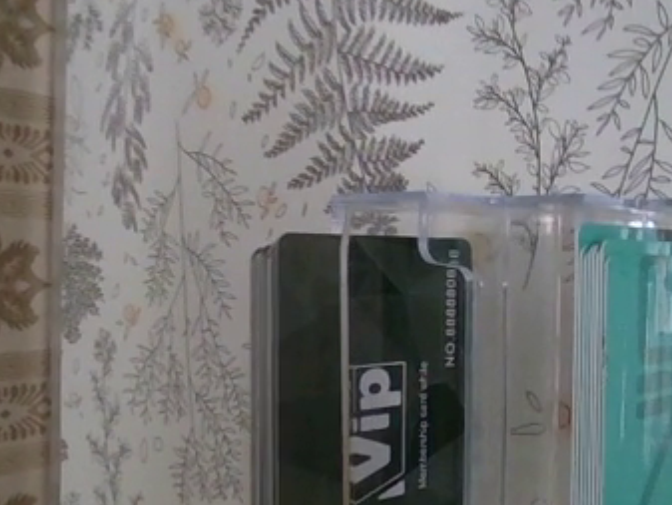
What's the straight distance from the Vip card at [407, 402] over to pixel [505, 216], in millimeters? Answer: approximately 101 mm
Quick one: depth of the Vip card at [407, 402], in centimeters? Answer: approximately 16.9 cm
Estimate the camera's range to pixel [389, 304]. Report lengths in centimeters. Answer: approximately 16.6 cm
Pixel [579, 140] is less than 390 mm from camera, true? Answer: yes
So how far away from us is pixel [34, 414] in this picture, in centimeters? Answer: approximately 43.2 cm
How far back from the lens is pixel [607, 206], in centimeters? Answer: approximately 22.8 cm
